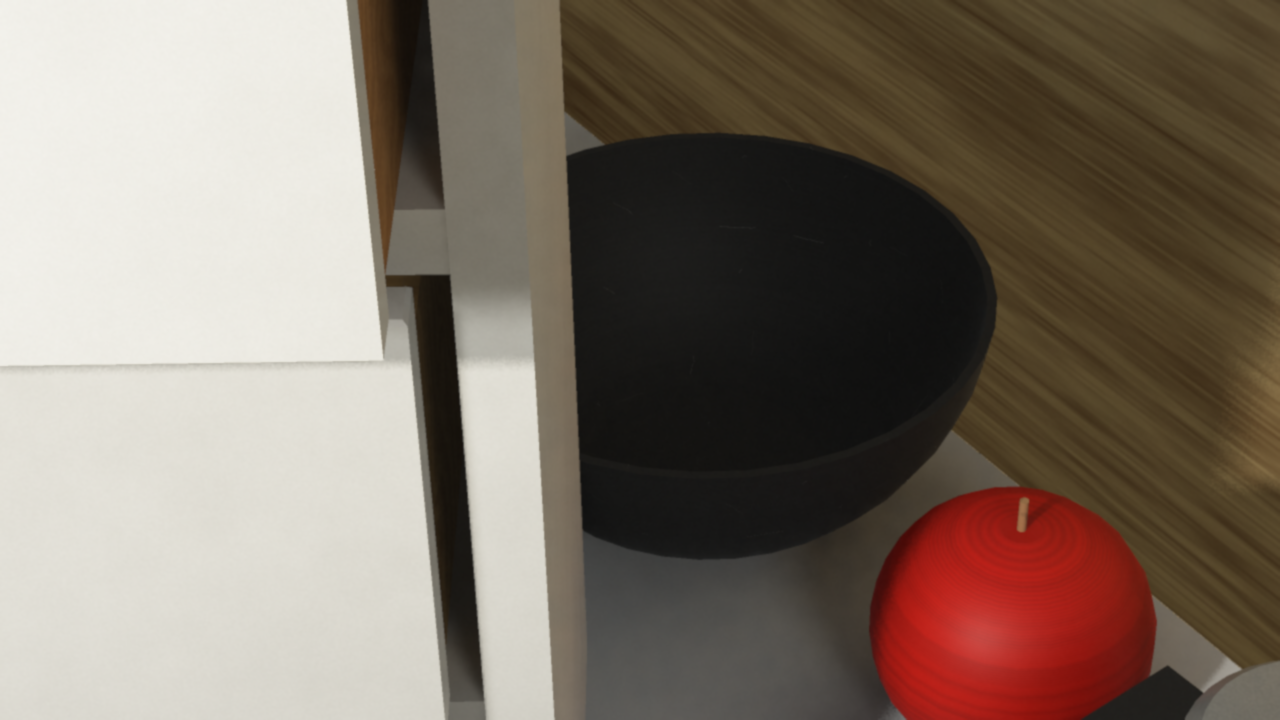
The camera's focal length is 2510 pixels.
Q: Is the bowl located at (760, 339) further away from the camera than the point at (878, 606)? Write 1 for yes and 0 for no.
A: 1
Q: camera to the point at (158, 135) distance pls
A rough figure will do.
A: About 39 cm.
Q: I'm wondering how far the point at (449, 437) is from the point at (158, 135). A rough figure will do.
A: About 18 cm.
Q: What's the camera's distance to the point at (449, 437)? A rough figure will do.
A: About 57 cm.
